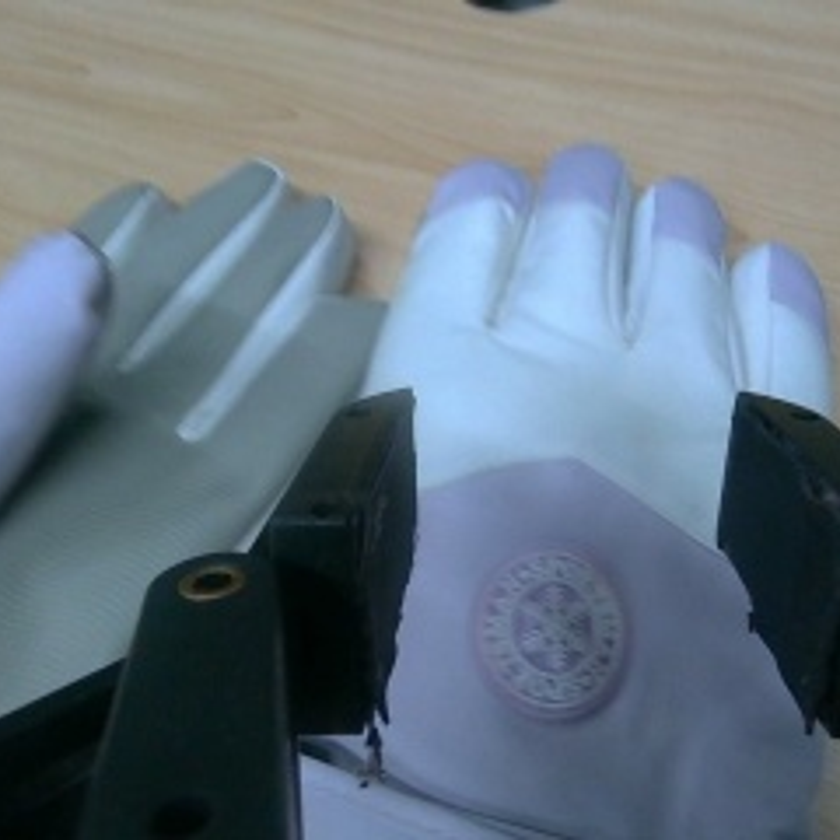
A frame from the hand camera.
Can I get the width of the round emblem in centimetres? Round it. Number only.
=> 3
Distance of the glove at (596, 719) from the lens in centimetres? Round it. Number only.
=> 13
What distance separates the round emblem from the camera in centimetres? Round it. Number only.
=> 14
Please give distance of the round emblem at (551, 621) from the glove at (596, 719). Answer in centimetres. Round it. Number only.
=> 2
